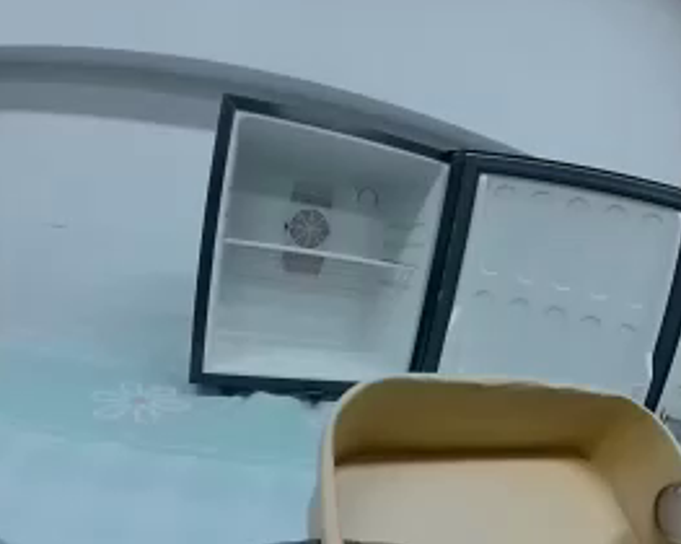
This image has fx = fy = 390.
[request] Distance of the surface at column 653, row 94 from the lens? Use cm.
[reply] 143.8 centimeters.
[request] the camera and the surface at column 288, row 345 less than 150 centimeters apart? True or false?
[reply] True.
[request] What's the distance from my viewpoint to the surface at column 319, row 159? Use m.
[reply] Around 0.764 meters.
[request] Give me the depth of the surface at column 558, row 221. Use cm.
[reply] I'd say 59.1 centimeters.
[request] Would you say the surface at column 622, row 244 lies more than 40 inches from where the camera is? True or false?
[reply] False.
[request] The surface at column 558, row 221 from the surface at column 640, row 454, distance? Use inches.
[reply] Approximately 20.7 inches.
